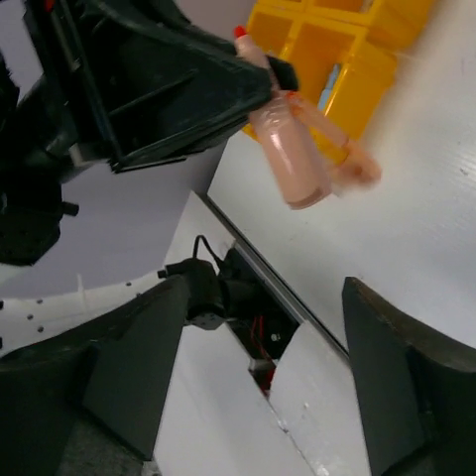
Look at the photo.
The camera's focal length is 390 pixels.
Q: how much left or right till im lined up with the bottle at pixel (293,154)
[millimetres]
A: right by 11mm
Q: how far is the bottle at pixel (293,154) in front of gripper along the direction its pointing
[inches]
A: ~1.7in
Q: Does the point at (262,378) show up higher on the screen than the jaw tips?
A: no
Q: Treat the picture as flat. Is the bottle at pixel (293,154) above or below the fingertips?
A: above
